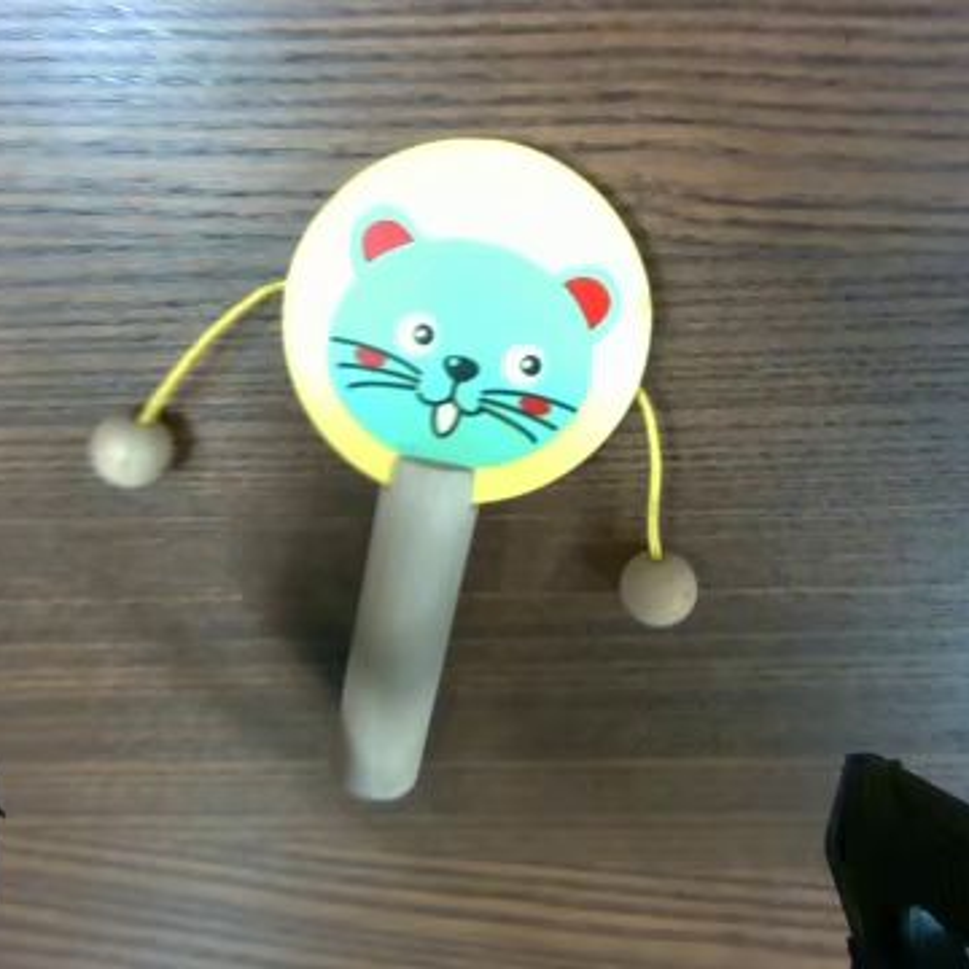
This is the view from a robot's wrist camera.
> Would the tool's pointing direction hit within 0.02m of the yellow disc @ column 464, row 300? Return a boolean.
False
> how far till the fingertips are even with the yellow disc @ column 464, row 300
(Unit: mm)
47mm forward.
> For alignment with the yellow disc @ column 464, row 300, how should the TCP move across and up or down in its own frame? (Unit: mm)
7mm right and 43mm up.
